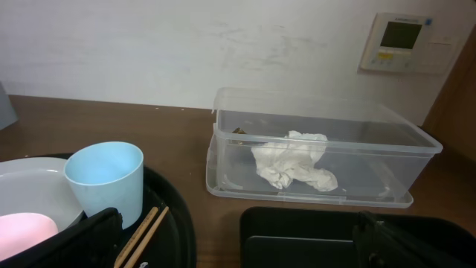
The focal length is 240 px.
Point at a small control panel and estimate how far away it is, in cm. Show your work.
Position in the image: (401, 41)
Edges: (367, 40), (426, 45)
Size in the image = sqrt((426 - 367)^2 + (45 - 40)^2) = 59 px
Actual size: about 14.4 cm
Depth = focal length * actual size / size in the image = 240 * 14.4 / 59 = 58.6 cm
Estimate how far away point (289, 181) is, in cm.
36.4
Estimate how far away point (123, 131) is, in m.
0.49
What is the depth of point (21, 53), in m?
0.55
